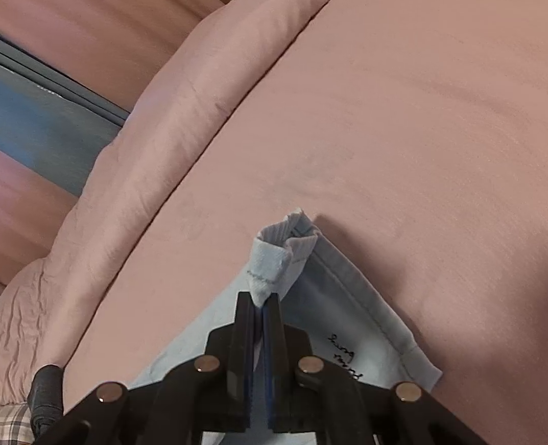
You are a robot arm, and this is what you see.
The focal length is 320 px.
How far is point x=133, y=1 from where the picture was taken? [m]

0.889

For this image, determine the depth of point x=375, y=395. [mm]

69

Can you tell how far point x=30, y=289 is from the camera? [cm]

105.2

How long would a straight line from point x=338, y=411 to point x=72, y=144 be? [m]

1.403

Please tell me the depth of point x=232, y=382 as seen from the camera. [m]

0.074

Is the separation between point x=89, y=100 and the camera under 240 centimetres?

yes

